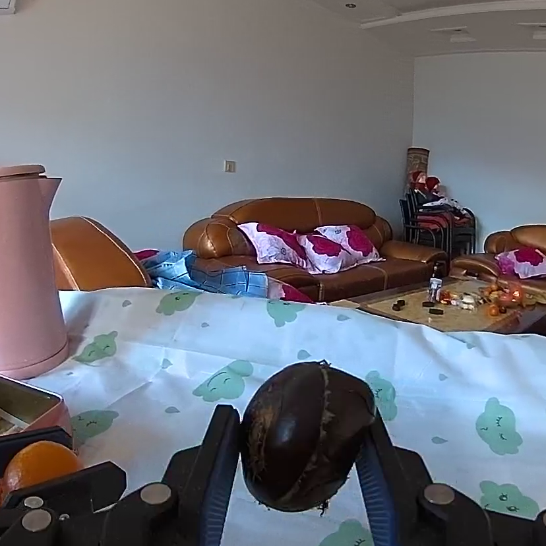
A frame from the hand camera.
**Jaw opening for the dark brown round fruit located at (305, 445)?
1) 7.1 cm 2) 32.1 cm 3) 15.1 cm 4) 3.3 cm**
4)

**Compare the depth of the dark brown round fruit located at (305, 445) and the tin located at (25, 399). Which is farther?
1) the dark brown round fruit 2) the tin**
2)

